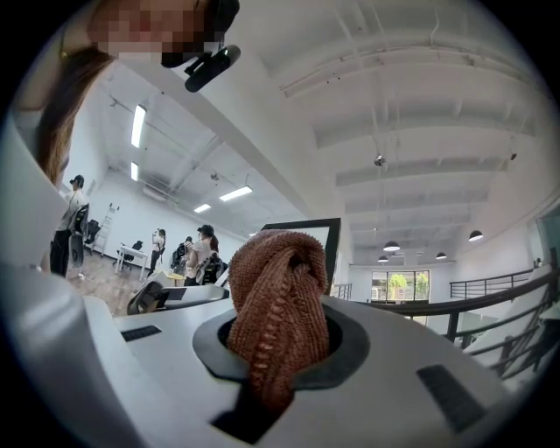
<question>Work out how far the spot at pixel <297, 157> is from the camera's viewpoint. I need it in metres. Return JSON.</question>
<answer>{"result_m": 1.78}</answer>
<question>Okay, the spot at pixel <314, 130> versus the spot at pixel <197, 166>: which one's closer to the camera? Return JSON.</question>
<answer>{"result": "spot at pixel <314, 130>"}</answer>
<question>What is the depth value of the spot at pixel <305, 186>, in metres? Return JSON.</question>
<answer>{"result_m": 1.98}</answer>
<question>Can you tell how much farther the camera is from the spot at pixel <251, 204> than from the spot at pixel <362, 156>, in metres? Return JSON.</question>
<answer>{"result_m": 2.96}</answer>
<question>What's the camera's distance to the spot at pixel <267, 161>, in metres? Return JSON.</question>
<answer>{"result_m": 1.27}</answer>
